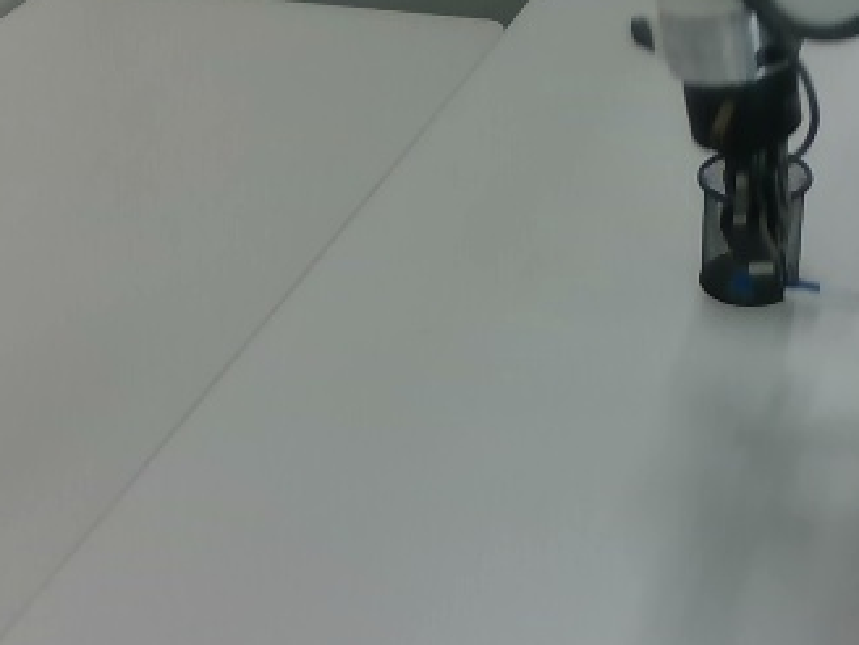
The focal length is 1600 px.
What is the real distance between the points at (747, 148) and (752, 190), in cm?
2.9
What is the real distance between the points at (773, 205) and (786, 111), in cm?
7.1
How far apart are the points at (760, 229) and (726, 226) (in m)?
0.022
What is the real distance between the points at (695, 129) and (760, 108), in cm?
5.1
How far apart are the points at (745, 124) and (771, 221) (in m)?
0.084
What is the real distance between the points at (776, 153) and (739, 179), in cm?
4.9
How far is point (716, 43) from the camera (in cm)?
100.1
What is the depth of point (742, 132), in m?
1.040
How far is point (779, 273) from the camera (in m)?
1.121
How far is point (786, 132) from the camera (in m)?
1.047
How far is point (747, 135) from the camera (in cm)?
104.0
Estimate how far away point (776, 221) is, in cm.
109.0
